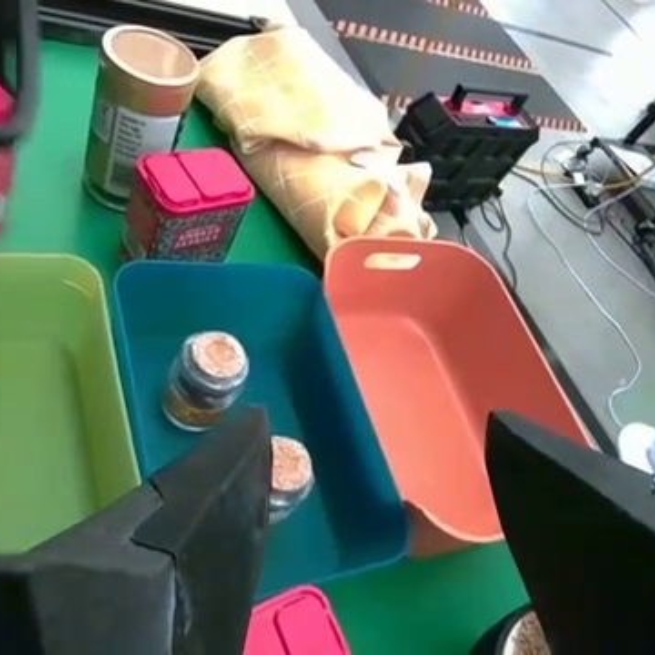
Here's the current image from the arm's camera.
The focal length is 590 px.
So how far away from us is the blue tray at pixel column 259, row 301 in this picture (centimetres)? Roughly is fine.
38 cm.
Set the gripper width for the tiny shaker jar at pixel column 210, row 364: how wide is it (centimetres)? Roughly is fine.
4 cm.
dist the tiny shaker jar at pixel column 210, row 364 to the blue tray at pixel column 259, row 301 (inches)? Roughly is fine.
3 in.
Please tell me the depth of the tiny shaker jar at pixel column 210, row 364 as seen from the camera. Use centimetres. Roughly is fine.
31 cm.
